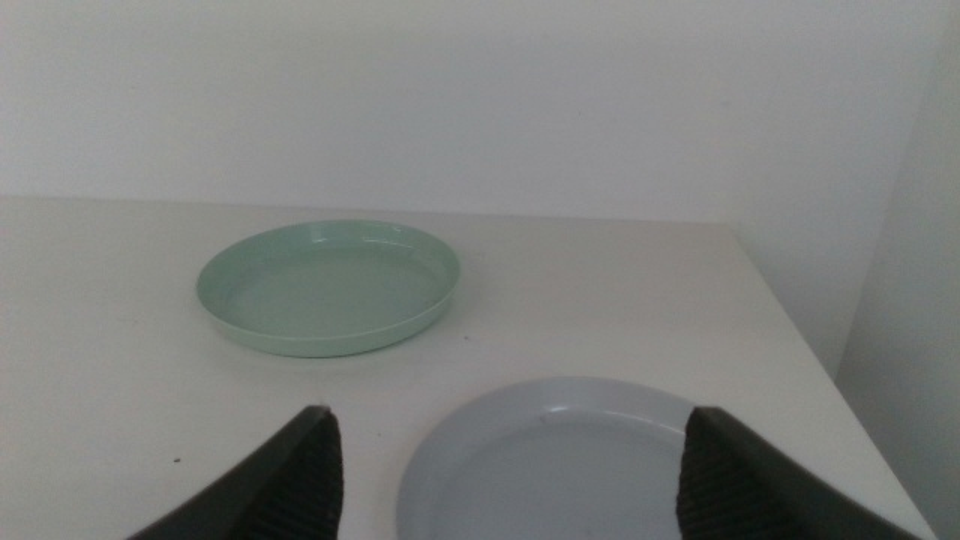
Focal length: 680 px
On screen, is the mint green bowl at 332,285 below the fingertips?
No.

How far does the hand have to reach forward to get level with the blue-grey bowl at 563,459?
About 19.5 cm, forward only.

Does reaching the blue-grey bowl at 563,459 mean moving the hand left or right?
That's right.

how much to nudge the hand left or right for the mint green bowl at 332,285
Around 12.1 cm left.

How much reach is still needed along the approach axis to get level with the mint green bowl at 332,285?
About 37.7 cm.

